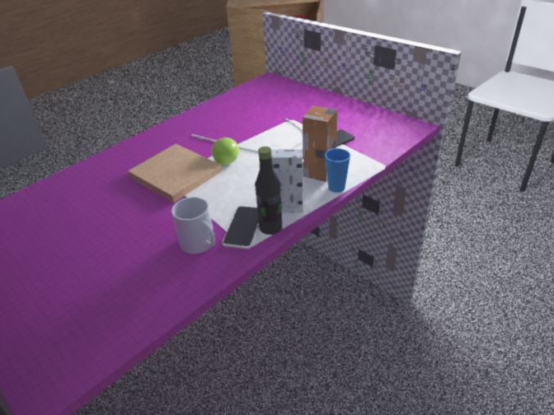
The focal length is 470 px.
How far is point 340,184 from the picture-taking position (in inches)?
50.08

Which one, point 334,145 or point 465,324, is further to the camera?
point 465,324

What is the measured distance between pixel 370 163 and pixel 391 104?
1.143 feet

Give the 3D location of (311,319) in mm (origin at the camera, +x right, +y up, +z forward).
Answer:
(147, -484, 2046)

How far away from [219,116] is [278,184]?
2.262ft

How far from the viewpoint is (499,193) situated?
266.6cm

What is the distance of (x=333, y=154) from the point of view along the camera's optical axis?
1.276m

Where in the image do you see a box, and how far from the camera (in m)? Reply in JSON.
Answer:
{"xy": [289, 178], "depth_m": 1.165}

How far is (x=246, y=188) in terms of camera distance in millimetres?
1332

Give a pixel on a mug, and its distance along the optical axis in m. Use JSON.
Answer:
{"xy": [194, 228], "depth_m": 1.084}

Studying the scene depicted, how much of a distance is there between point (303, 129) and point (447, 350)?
1.170 meters

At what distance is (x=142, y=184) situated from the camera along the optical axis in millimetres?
1371

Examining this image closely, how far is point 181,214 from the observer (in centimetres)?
114.6

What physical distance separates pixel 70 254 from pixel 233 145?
55.5 centimetres

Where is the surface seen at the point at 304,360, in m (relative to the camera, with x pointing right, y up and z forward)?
(0.109, -0.613, 1.888)

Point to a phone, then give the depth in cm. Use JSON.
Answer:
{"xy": [242, 228], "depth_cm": 118.3}

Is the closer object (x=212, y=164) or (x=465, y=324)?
(x=212, y=164)

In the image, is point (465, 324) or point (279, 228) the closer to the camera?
point (279, 228)

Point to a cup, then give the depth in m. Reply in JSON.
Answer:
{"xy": [337, 169], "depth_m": 1.236}

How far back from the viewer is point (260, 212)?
1.139m

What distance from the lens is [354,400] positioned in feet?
5.740
